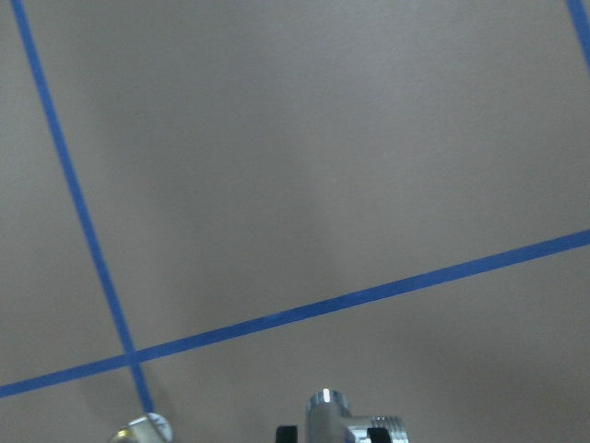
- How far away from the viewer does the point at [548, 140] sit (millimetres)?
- About 292 mm.
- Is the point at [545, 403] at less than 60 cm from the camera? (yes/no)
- Yes
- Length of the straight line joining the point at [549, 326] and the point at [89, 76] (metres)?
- That's roughly 0.399 m.
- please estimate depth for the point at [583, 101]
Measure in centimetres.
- The camera is 28.8 cm from the point at [583, 101].
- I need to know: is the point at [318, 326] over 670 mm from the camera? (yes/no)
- No
